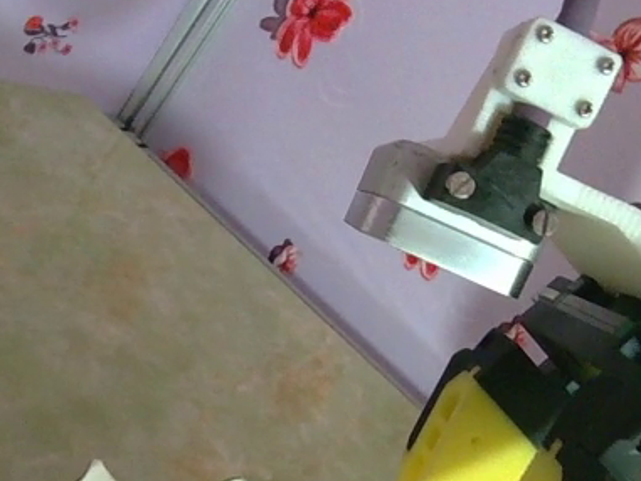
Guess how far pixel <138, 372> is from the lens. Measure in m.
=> 0.396
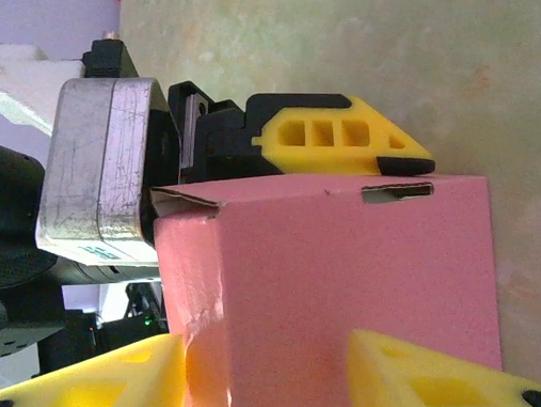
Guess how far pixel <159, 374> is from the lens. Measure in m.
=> 0.073
